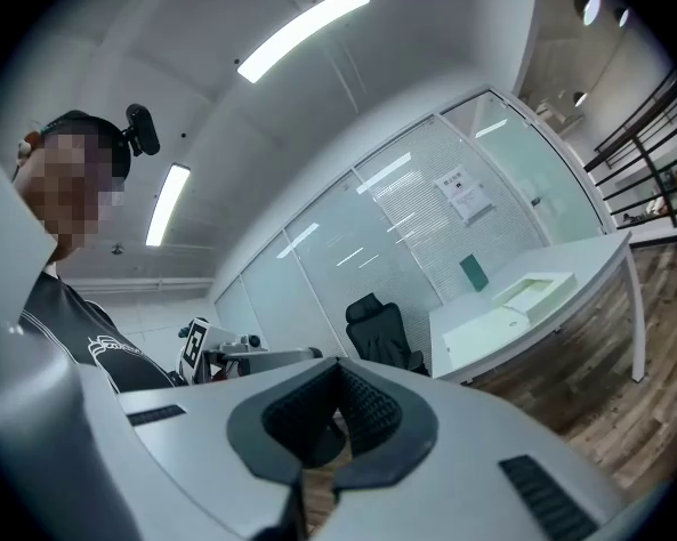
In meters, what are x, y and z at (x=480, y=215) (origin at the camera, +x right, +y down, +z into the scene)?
(1.249, -0.498, 1.233)

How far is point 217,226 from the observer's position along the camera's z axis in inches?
113.07

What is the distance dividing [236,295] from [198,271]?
1.53m

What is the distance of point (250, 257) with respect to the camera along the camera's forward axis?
2.45m

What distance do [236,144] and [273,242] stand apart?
5.150ft

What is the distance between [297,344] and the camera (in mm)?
2044

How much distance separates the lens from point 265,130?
6.540ft

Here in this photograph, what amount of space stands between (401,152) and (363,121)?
2.354 ft

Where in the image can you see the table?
(528, 295)

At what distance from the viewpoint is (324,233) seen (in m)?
1.90

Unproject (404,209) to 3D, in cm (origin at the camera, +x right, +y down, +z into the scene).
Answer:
(62.7, -58.5, 153.5)

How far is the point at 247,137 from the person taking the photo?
6.410 feet

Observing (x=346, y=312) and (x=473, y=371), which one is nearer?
(x=473, y=371)

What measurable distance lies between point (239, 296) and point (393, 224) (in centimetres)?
251.0

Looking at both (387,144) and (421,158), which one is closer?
(421,158)

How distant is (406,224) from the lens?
152.7 cm

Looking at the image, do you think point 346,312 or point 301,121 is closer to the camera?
point 346,312

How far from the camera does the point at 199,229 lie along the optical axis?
8.831ft
